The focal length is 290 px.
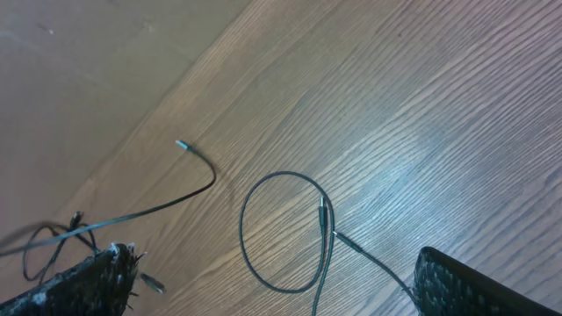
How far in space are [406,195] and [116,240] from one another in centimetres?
55.5

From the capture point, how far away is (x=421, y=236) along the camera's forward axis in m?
0.333

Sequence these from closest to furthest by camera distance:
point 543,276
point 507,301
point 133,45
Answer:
1. point 507,301
2. point 543,276
3. point 133,45

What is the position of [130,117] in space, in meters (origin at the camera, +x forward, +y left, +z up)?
(0.624, 0.326, 0.087)

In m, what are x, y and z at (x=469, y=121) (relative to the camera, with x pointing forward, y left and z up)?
(0.339, -0.229, 0.042)

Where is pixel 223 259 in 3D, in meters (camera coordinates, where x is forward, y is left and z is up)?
(0.450, 0.087, -0.163)

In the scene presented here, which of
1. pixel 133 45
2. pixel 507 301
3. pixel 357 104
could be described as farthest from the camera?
pixel 133 45

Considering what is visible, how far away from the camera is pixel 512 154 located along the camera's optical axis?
31.2cm

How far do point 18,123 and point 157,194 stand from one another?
0.277 m

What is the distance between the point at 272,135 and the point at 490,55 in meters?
0.308

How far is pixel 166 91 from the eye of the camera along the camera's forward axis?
62.0 centimetres

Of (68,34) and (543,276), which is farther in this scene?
(68,34)

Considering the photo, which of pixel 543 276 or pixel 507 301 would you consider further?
pixel 543 276

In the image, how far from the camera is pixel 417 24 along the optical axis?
0.398m

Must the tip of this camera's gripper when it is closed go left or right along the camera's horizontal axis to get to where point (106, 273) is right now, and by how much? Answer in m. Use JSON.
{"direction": "left", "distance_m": 0.046}

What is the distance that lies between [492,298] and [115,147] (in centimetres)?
73.3

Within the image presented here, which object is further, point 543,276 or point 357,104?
point 357,104

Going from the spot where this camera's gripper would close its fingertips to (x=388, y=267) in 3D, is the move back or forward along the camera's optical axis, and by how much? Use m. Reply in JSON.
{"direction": "forward", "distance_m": 0.247}

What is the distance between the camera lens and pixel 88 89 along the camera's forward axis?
533 mm

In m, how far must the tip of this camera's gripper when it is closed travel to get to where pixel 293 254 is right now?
0.322

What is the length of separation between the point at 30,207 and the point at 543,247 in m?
0.929

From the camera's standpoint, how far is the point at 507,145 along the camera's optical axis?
0.315m

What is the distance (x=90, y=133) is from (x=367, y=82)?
1.865 feet

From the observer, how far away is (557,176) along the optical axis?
0.952 ft

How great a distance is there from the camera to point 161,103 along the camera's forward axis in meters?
0.622

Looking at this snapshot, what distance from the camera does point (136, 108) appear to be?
0.618 metres

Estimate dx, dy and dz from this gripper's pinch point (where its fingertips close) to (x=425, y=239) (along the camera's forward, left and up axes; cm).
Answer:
(23.6, -17.2, -6.2)
